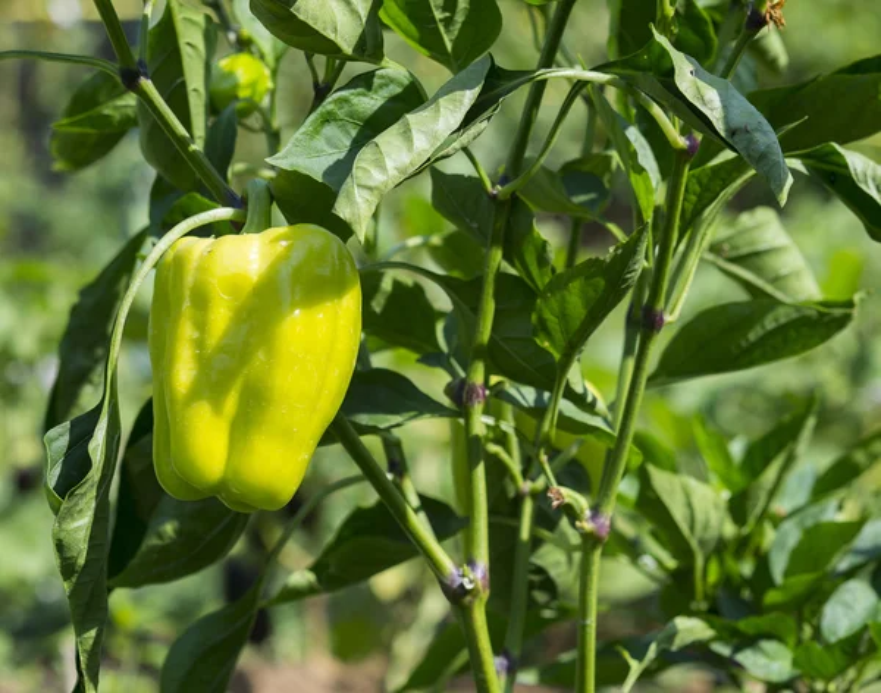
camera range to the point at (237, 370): 53.3 cm
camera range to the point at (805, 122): 59.6 cm
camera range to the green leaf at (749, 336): 62.6 cm
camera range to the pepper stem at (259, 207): 53.5 cm
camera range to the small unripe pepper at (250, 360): 53.2 cm
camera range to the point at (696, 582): 68.9 cm
